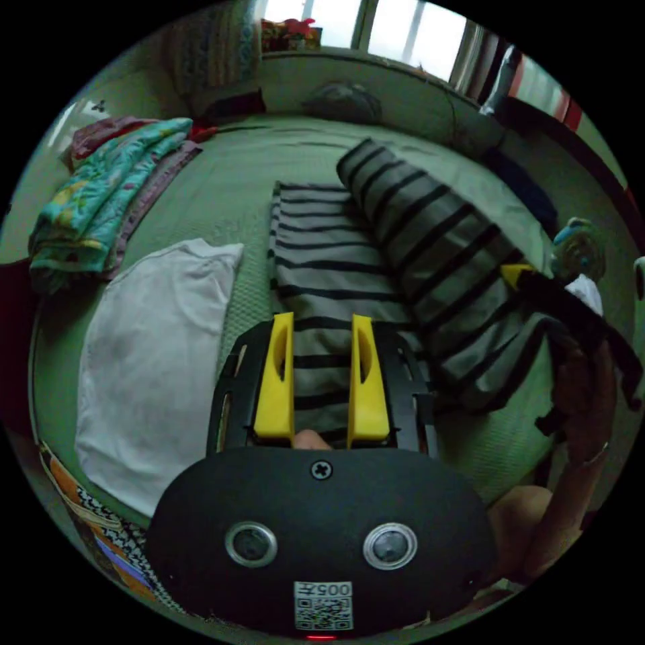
What is the depth value of pixel (297, 295)? Roughly is fine.
about 18 cm

What is the depth value of pixel (224, 191)? Roughly is fine.
about 28 cm

What is the depth value of pixel (193, 319)? Roughly is fine.
about 17 cm

